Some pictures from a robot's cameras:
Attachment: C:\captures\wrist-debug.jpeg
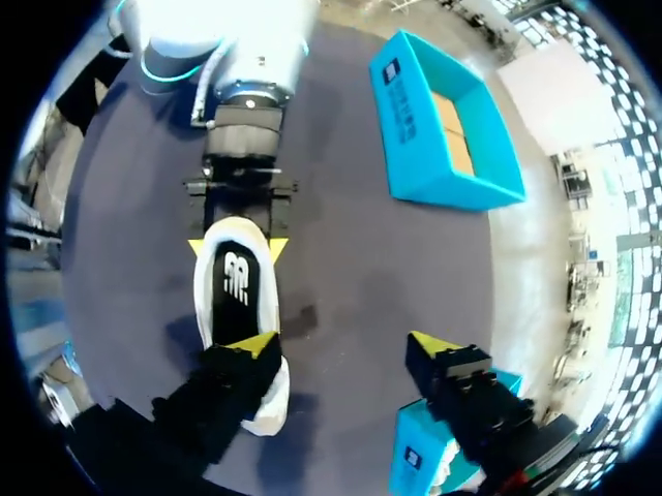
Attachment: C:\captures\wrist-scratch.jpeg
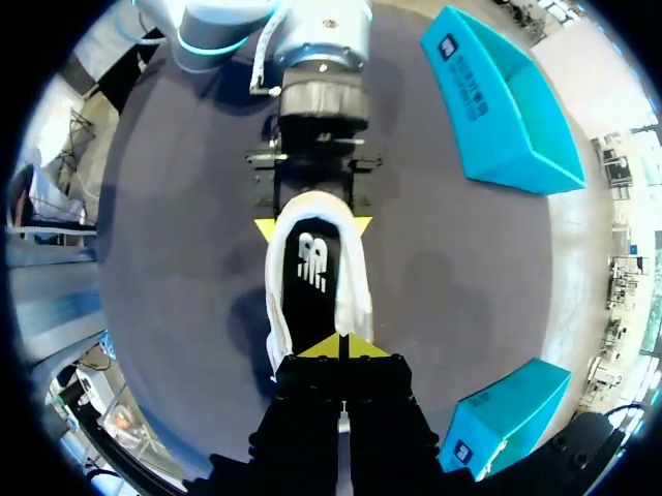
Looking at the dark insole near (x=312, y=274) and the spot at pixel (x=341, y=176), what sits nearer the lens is the dark insole near (x=312, y=274).
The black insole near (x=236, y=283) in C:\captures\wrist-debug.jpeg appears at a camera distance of 228 mm.
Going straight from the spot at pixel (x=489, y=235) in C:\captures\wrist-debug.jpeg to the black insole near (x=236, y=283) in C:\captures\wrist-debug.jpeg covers 580 mm.
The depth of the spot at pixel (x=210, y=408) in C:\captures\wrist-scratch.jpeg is 229 mm.
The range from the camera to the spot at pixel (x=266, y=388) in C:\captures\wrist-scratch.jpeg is 248 mm.
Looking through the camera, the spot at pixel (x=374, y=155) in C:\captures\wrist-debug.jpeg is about 358 mm away.
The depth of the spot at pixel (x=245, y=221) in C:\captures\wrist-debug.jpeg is 184 mm.
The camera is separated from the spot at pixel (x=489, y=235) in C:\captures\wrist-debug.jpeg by 489 mm.
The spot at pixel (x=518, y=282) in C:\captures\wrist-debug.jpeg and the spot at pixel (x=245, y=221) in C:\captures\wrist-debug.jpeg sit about 2959 mm from each other.
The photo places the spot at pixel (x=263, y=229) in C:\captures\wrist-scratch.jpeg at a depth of 202 mm.
